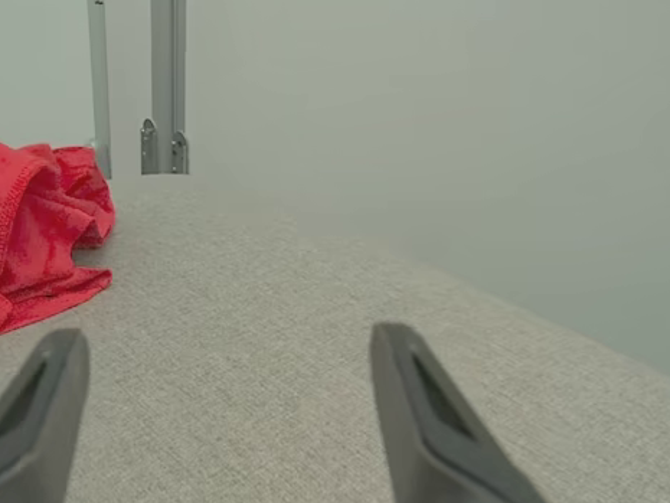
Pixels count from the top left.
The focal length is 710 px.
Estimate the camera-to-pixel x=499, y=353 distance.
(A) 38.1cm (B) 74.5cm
A

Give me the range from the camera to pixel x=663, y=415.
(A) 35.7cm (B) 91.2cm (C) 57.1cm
A

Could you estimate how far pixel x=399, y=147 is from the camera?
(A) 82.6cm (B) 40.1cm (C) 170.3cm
A

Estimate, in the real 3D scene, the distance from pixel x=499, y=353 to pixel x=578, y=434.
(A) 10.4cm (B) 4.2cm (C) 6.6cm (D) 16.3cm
C

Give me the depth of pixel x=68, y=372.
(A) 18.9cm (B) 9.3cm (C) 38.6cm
B

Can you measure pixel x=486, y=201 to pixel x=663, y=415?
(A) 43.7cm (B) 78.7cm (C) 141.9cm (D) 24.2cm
A

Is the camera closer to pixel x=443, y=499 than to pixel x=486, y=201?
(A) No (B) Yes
B

